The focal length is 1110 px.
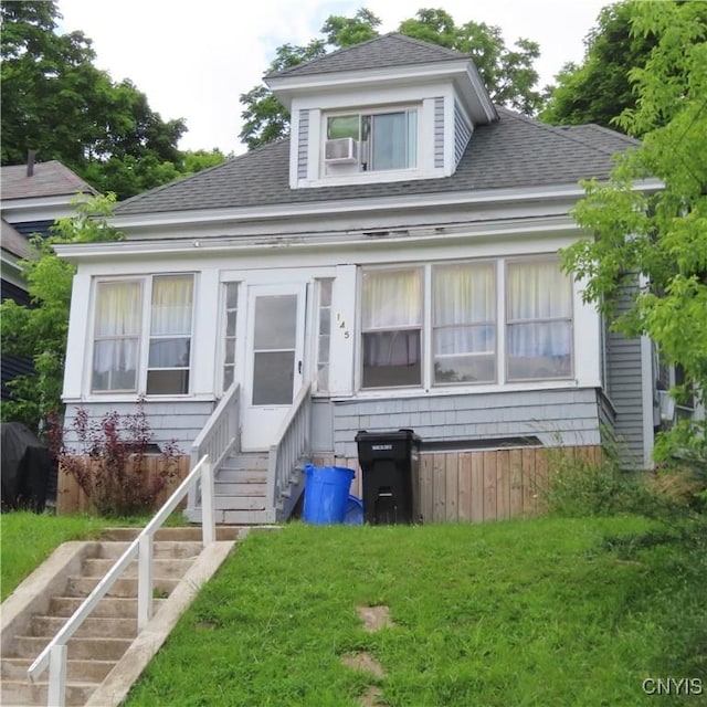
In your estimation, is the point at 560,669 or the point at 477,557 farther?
the point at 477,557

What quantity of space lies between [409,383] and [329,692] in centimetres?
703

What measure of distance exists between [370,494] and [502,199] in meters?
5.41

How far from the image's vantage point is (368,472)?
41.7ft

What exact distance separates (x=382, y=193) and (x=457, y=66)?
2.26m

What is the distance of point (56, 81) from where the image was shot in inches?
1367

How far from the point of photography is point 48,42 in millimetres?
35438

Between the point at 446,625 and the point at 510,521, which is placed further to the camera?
the point at 510,521

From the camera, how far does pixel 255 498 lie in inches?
499

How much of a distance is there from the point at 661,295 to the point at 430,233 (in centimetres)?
294

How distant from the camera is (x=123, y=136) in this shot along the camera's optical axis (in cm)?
3659

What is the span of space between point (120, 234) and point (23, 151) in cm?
1781

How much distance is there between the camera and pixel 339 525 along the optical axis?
11.8 m

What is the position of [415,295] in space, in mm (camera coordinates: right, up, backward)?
(807, 750, -14328)

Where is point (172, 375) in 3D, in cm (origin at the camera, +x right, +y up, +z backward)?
(-243, -29, -1492)

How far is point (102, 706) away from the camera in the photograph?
25.3 feet

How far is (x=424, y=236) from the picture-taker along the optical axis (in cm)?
1409

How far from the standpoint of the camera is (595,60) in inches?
1121

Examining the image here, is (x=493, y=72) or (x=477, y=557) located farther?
(x=493, y=72)

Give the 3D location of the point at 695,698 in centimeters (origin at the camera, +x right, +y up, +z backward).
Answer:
(206, -208, -666)

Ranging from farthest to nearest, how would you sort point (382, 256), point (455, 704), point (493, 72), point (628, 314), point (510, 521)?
point (493, 72) → point (382, 256) → point (510, 521) → point (628, 314) → point (455, 704)

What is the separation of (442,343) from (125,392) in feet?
14.3

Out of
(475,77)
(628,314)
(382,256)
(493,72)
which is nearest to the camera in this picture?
(628,314)
